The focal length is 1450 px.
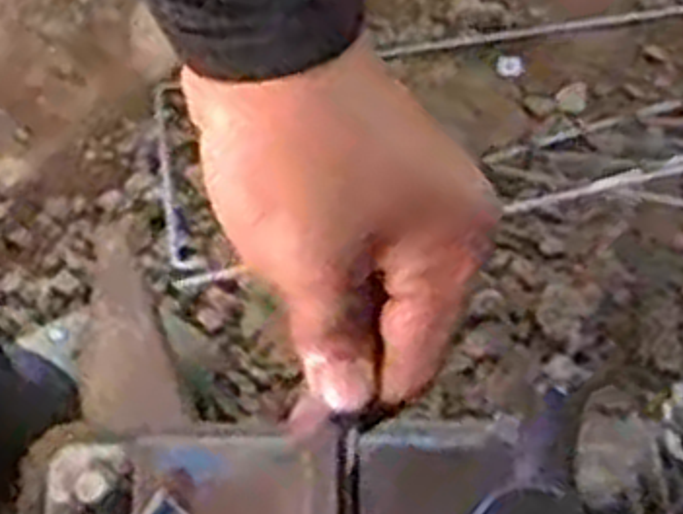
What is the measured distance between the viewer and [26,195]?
50.61 inches

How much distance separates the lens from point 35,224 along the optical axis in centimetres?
127.4

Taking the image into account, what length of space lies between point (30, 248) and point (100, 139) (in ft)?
0.393

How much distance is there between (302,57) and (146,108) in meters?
0.926

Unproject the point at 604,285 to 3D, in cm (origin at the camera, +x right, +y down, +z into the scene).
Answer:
(22.0, 2.4, 121.6)

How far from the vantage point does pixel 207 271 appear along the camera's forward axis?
1264 mm

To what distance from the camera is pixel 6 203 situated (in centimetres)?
128.1

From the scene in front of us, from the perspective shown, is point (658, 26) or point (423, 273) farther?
point (658, 26)

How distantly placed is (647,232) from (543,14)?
0.251 meters

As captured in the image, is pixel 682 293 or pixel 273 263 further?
pixel 682 293

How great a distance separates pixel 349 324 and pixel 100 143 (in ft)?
2.935

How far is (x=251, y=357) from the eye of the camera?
122.9 centimetres

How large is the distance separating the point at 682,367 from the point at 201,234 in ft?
1.396

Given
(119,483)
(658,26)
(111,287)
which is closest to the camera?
(119,483)

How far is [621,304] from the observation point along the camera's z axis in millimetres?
1209

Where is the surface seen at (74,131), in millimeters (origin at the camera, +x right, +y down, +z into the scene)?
(-241, -113, 1305)

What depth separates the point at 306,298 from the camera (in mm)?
430

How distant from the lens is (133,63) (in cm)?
133.7

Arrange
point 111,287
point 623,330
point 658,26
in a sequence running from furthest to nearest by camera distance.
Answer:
point 658,26
point 623,330
point 111,287

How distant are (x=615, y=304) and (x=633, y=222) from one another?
8.4 centimetres

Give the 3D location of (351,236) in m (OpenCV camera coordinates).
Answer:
(0.003, -0.006, 0.422)

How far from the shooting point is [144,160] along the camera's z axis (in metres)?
1.295
